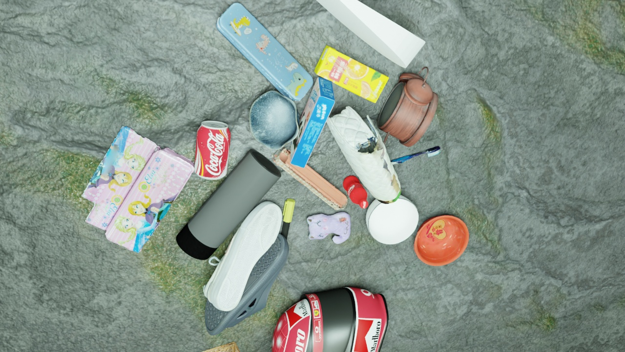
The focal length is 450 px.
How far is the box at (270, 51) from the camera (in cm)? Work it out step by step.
Edges: (223, 12), (305, 94)
Real span parallel to the image plane ≈ 21.5 cm
Span in the image = √((305 - 223)² + (94 - 12)²) = 116 px
Depth = focal length × real span / span in the image = 450 × 21.5 / 116 = 83.4 cm
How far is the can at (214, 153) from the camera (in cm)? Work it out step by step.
Edges: (215, 120), (209, 179)
Real span parallel to the image plane ≈ 11.6 cm
Span in the image = √((215 - 209)² + (179 - 120)²) = 59 px
Depth = focal length × real span / span in the image = 450 × 11.6 / 59 = 88.5 cm
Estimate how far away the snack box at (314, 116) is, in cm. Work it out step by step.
Edges: (329, 80), (295, 165)
Real span parallel to the image plane ≈ 17.5 cm
Span in the image = √((329 - 295)² + (165 - 80)²) = 92 px
Depth = focal length × real span / span in the image = 450 × 17.5 / 92 = 85.6 cm
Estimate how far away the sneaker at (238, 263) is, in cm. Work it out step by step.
Edges: (275, 203), (214, 307)
Real span parallel to the image plane ≈ 25.3 cm
Span in the image = √((275 - 214)² + (307 - 203)²) = 121 px
Depth = focal length × real span / span in the image = 450 × 25.3 / 121 = 94.1 cm
